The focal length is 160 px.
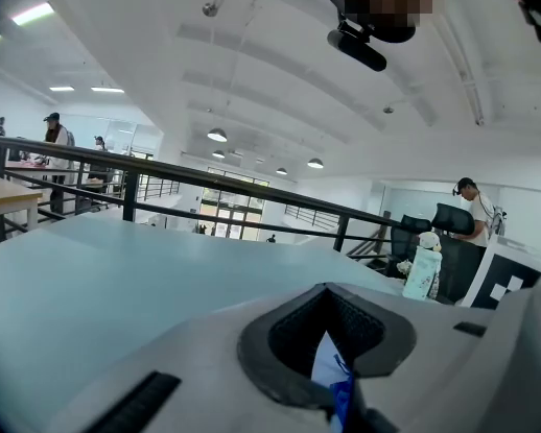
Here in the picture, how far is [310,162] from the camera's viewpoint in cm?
496.2

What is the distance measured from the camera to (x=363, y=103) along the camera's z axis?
9.749ft

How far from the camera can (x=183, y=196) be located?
21.748 feet

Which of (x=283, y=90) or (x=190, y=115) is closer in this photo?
(x=283, y=90)

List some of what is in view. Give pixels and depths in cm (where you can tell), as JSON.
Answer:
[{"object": "black metal railing", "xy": [165, 171], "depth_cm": 71.5}, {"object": "white ribbed ceiling", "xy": [269, 51]}, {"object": "black office chair", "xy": [452, 220]}]

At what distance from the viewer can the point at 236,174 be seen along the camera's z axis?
7.198 meters

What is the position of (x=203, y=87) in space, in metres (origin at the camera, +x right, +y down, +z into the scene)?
(-2.058, -3.658, 3.544)

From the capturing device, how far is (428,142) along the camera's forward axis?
252.9 centimetres

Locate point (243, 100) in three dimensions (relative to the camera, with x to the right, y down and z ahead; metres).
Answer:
(-0.897, -3.487, 4.047)

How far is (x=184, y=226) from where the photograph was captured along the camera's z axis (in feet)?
23.317

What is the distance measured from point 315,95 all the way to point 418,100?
97.74 inches

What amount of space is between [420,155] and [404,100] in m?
1.493

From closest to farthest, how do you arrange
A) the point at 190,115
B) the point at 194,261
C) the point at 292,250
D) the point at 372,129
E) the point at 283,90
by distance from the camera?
the point at 194,261
the point at 292,250
the point at 283,90
the point at 372,129
the point at 190,115

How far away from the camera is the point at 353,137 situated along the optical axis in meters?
4.607

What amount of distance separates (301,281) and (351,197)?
17.556 ft

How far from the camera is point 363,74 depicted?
6.929 ft

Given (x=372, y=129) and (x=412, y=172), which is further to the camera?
(x=372, y=129)

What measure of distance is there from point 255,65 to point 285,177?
5.267m
